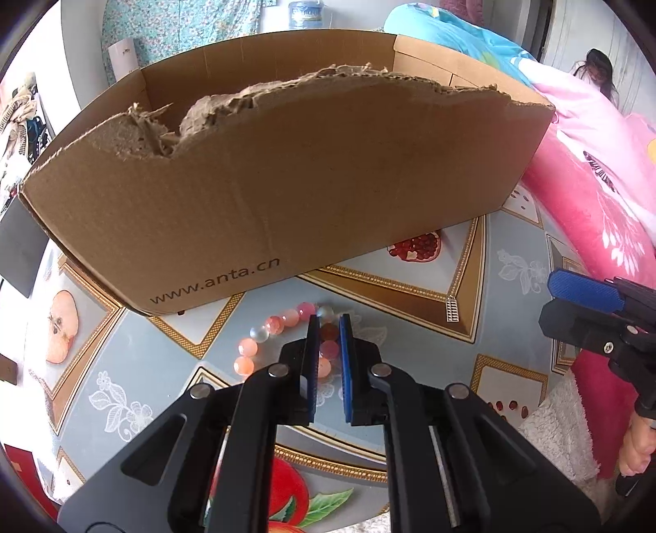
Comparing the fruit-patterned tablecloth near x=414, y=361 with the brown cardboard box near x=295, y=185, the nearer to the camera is the brown cardboard box.
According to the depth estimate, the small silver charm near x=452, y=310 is 13.8 centimeters from the camera.
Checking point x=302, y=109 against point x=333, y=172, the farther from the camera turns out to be point x=333, y=172.
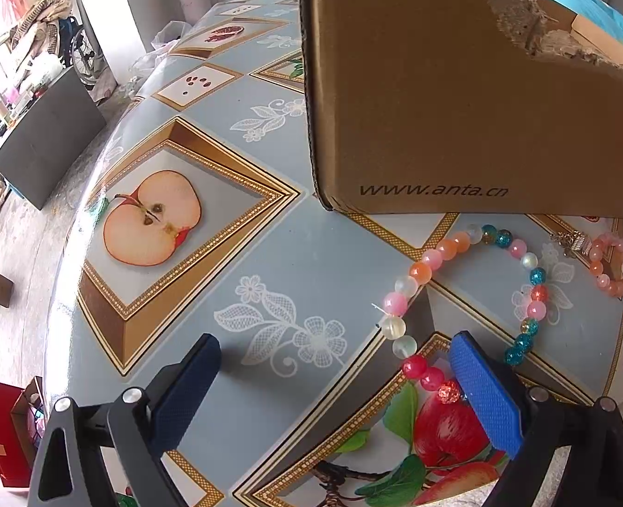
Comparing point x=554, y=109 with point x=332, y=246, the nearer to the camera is point x=554, y=109.
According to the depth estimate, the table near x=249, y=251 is 13.6 centimeters from the camera.
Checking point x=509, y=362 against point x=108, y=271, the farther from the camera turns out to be point x=108, y=271.
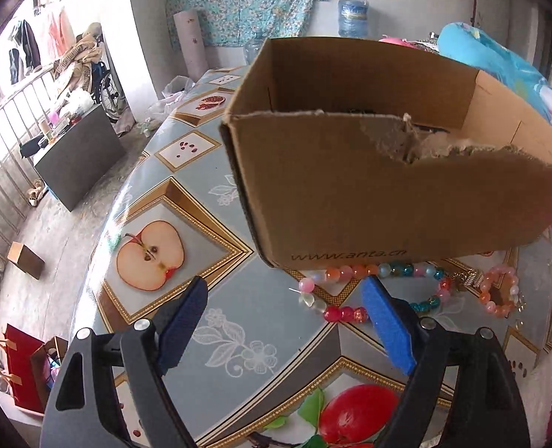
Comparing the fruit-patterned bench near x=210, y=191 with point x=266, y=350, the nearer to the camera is point x=266, y=350.
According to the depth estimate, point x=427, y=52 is 17.3 centimeters from the camera.
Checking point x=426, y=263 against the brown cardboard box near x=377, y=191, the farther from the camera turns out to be point x=426, y=263.
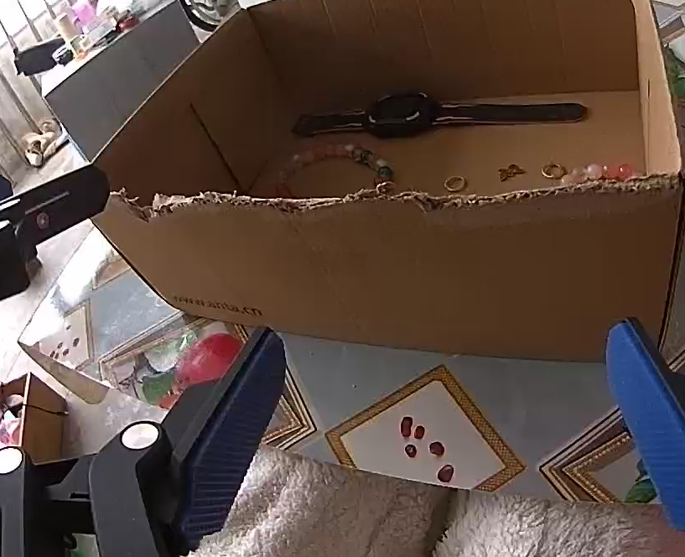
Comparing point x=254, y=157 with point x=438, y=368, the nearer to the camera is point x=438, y=368.
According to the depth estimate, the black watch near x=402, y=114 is 35.9 centimeters from the camera.
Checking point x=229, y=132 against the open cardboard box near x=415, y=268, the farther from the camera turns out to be point x=229, y=132.
